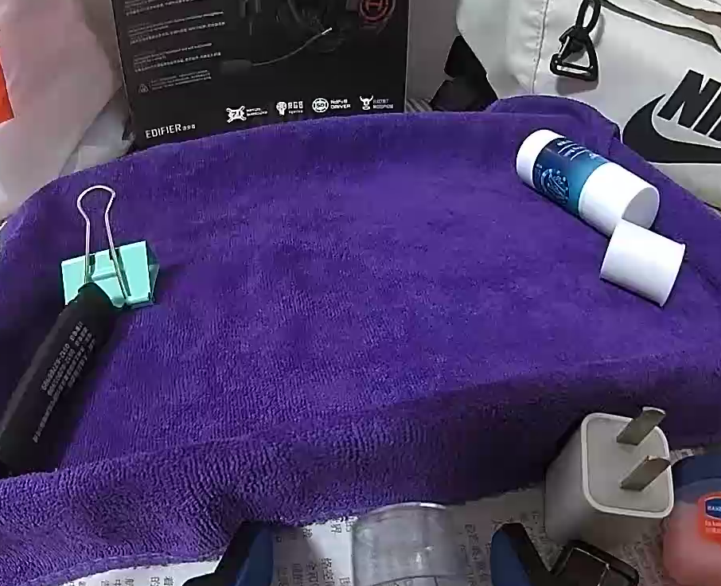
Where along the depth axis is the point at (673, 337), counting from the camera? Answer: 16.8 cm or so.
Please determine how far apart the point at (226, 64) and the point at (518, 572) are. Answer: Roughly 35.6 cm.
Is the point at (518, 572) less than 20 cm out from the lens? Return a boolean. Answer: True
